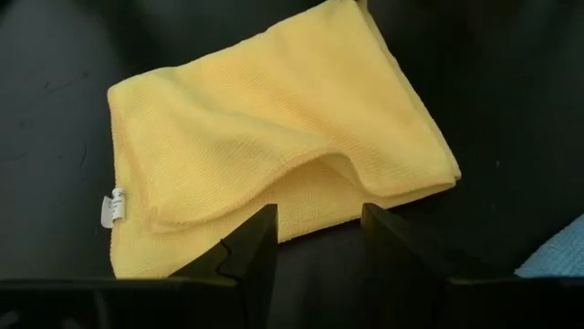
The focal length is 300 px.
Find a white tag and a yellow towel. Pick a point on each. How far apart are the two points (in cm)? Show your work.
White tag: at (114, 205), depth ~ 16.9 cm
Yellow towel: at (286, 122), depth ~ 16.4 cm
Difference in the image plane ~ 11.0 cm
Depth difference = 16.9 - 16.4 = 0.5 cm
Total distance = sqrt(difference in the image plane**2 + depth difference**2) = sqrt(11.0**2 + 0.5**2) = 11.0 cm
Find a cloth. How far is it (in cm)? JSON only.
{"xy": [557, 260], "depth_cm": 12.0}
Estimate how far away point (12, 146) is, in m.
0.230
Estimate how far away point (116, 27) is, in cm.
28.3
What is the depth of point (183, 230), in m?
0.156
